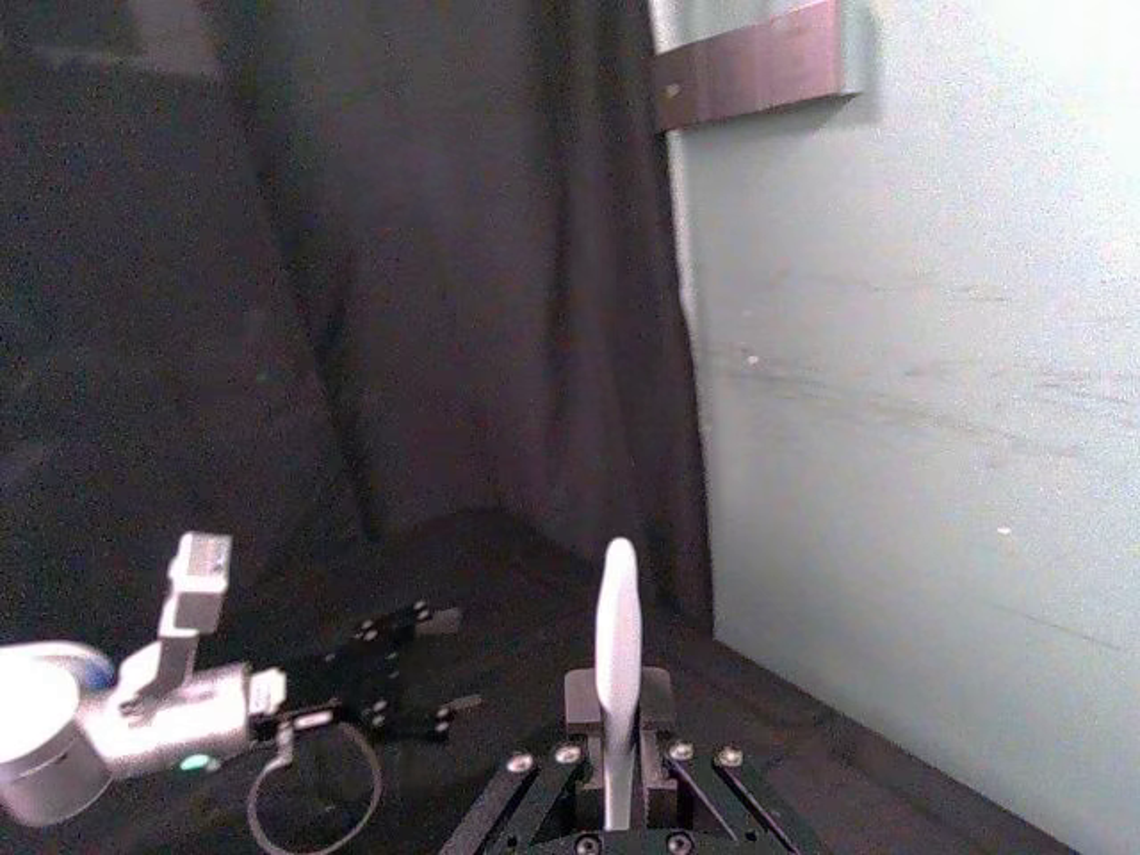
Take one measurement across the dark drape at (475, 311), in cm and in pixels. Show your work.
Physical size ≈ 47.4 cm
Edges: (309, 332), (675, 287)
Size in pixels = √((675 − 309)² + (332 − 287)²) = 369 px
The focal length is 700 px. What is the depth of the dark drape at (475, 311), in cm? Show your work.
Distance = focal length × physical size / size in pixels = 700 × 47.4 / 369 = 89.9 cm
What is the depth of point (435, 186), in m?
0.858
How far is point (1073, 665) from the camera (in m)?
0.700
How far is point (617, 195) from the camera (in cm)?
91.0
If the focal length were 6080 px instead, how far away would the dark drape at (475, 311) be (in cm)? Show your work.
Distance = focal length × physical size / size in pixels = 6080 × 47.4 / 369 = 781.0 cm
